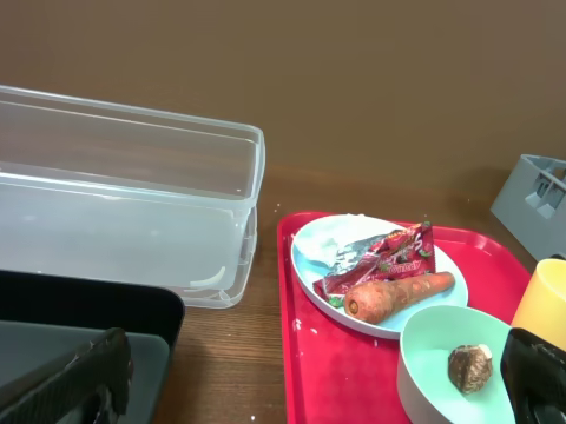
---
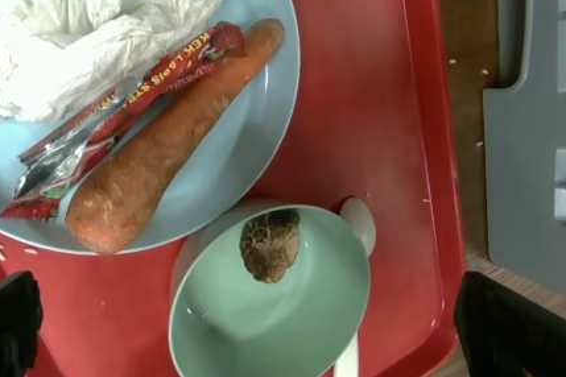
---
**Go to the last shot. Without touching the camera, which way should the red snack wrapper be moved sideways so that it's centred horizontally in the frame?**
right

